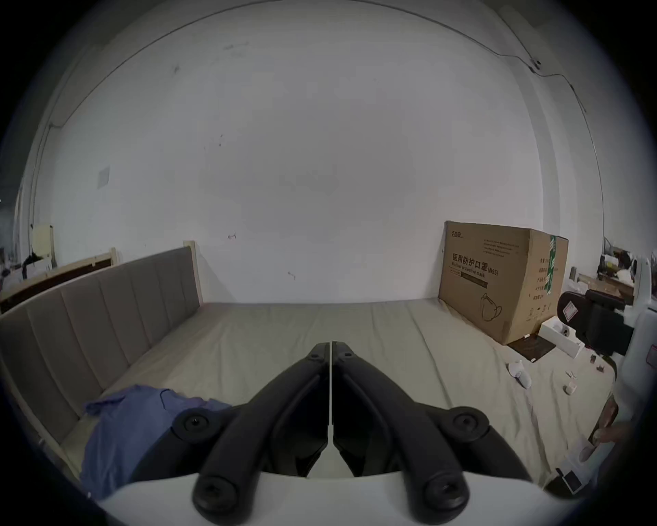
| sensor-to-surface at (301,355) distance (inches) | 24.5 |
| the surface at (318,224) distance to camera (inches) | 39.4 |
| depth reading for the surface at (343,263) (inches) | 41.5 |
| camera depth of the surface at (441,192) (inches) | 39.3 |
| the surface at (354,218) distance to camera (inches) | 39.6 |
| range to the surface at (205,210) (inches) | 36.9 |
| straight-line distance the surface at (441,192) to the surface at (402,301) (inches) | 27.9 |
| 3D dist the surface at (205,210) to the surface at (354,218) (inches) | 33.2 |
